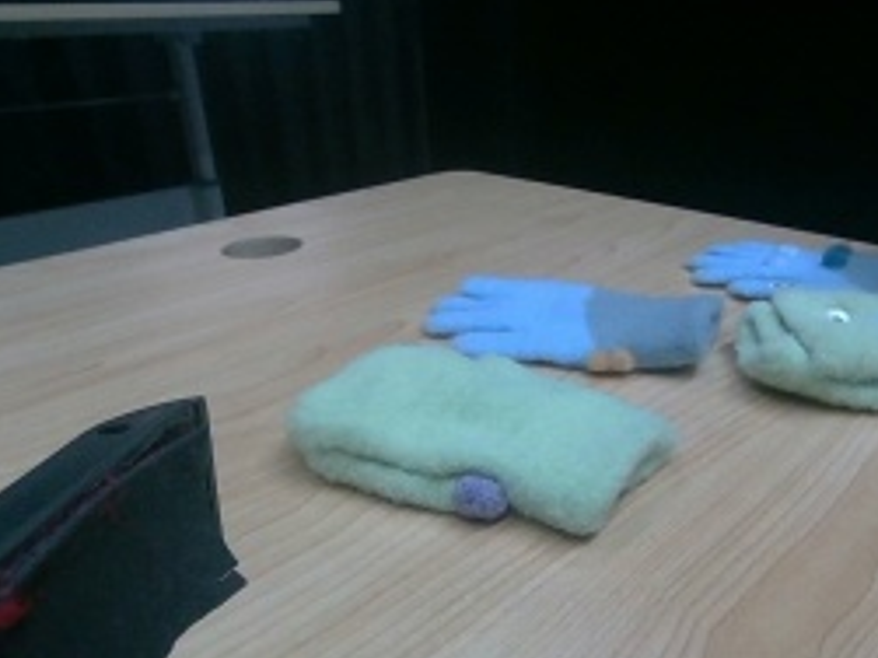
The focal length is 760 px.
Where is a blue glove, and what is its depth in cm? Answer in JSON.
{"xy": [533, 320], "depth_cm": 33.0}
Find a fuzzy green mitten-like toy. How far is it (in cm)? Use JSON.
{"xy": [851, 348], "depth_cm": 26.7}
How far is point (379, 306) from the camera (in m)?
0.373
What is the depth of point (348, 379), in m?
0.244
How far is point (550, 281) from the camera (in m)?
0.405
